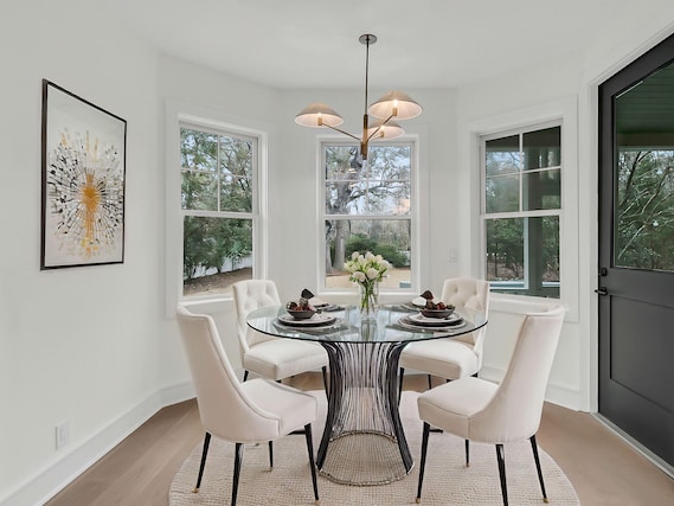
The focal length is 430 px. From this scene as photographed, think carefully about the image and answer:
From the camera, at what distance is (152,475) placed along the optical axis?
231 centimetres

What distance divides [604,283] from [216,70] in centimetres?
335

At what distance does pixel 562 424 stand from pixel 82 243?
321cm

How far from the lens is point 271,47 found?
311 cm

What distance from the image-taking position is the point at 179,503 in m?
2.03

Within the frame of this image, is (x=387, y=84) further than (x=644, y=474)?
Yes

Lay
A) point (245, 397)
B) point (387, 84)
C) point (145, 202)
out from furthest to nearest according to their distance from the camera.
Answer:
1. point (387, 84)
2. point (145, 202)
3. point (245, 397)

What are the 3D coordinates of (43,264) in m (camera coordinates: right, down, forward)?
(-1.44, 0.06, 2.16)

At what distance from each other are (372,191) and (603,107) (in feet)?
6.31

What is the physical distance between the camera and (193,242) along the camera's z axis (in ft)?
11.6

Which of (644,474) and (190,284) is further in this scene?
(190,284)

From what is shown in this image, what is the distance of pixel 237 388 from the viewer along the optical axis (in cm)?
183

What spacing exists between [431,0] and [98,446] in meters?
3.22

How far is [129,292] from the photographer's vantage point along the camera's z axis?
115 inches

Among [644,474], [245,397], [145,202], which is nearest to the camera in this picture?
[245,397]

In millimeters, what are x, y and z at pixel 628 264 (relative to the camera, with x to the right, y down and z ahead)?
(1859, 76, 2679)

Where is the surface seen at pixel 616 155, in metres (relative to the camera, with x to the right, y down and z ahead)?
(1.86, -0.65, 2.80)

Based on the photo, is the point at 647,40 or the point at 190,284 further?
the point at 190,284

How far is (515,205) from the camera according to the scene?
3.63 metres

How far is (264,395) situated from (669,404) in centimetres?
220

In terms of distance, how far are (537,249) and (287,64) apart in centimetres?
251

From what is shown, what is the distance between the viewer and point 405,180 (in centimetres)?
400

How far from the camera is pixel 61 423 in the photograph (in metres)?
2.28
